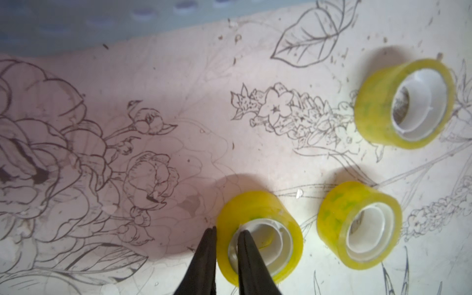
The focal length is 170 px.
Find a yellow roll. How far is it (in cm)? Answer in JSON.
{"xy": [361, 237], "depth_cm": 11.2}
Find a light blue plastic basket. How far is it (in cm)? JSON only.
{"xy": [43, 27], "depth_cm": 7.1}
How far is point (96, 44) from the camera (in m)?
0.075
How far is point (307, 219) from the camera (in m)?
0.111
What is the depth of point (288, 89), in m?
0.093
